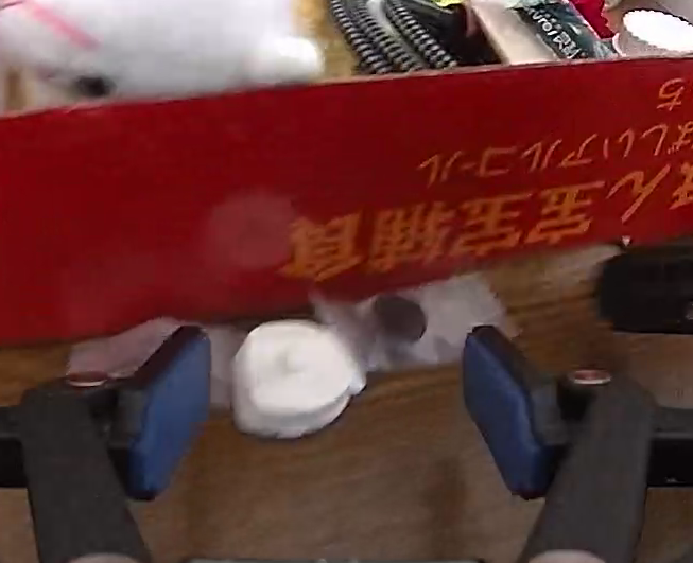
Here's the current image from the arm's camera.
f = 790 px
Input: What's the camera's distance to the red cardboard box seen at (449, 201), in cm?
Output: Its depth is about 18.7 centimeters.
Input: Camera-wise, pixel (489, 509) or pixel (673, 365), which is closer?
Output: Pixel (489, 509), by the look of it.
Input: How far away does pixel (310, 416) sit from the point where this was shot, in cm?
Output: 17.5 centimeters or so.
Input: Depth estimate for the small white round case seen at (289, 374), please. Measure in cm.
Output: About 17.8 centimeters.
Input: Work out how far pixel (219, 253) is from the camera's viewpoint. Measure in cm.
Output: About 17.9 centimeters.
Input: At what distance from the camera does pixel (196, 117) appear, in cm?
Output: It's 14.9 centimeters away.
